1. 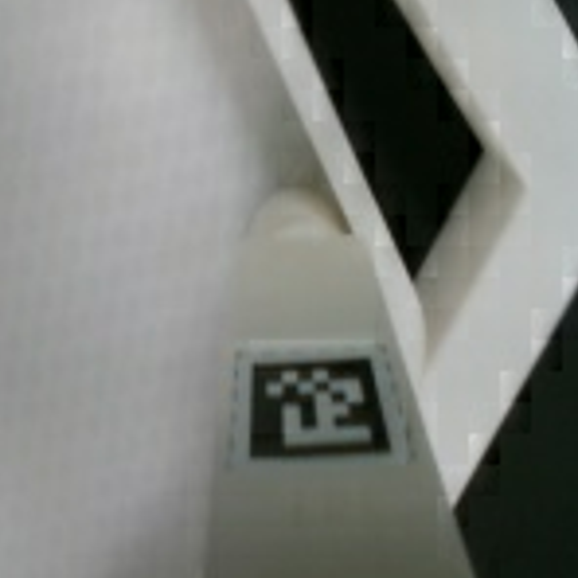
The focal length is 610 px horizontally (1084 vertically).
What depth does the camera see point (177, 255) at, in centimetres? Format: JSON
{"estimate_cm": 17.1}

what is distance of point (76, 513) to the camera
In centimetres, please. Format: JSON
{"estimate_cm": 16.3}

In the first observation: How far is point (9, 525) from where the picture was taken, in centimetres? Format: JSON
{"estimate_cm": 17.6}

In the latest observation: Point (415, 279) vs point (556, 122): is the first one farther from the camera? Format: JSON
{"estimate": true}

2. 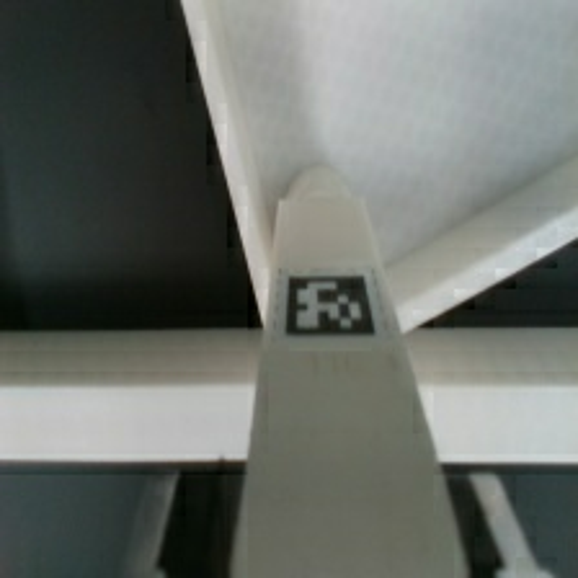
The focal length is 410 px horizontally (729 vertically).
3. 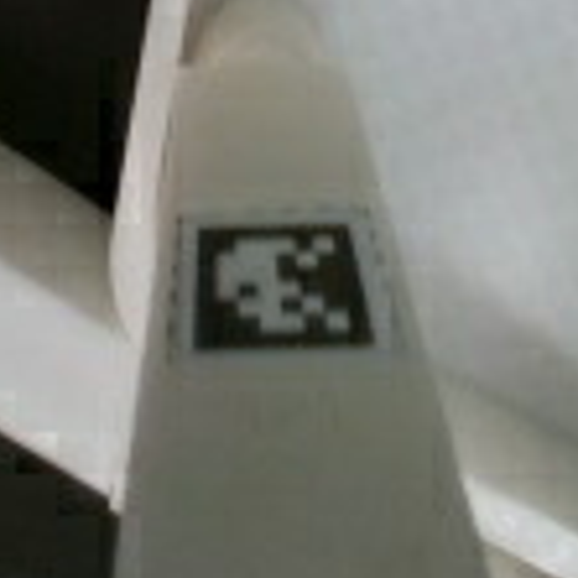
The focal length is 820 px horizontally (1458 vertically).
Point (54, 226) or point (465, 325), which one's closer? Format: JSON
{"estimate": "point (54, 226)"}

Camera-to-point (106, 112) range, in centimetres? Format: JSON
{"estimate_cm": 17.8}

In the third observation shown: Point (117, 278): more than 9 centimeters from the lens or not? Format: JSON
{"estimate": true}

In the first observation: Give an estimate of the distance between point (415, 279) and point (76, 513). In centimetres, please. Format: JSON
{"estimate_cm": 10.0}

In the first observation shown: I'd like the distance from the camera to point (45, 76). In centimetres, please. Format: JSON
{"estimate_cm": 16.2}

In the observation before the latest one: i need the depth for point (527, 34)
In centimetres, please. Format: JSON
{"estimate_cm": 16.0}

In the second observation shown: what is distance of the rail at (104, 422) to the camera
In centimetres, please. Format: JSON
{"estimate_cm": 16.9}

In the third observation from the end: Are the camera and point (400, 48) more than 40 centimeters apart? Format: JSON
{"estimate": false}

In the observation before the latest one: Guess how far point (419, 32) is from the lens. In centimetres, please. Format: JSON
{"estimate_cm": 16.1}

